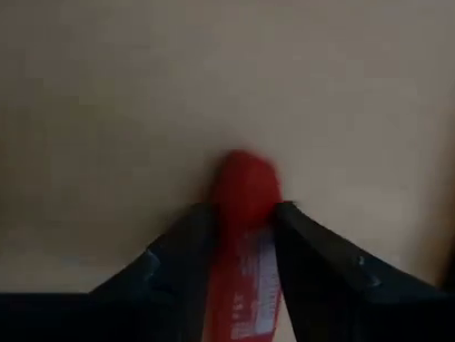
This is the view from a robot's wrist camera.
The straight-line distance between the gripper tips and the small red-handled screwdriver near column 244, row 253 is 0.4 in.
